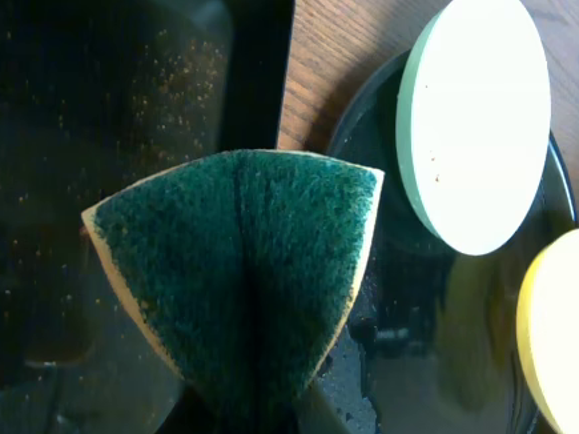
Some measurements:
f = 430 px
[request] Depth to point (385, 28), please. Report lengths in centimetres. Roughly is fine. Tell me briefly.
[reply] I'd say 31 centimeters.
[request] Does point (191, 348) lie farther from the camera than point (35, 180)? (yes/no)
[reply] no
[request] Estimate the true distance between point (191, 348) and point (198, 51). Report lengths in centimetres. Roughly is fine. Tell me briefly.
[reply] Looks like 18 centimeters.
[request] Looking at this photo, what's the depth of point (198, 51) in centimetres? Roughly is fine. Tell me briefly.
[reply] It's roughly 21 centimeters from the lens.
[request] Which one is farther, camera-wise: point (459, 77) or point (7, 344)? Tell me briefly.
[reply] Point (459, 77), by depth.
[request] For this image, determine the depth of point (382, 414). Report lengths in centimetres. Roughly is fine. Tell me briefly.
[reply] Approximately 28 centimeters.
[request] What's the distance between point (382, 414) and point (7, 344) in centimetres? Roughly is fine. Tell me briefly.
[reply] They're about 22 centimeters apart.
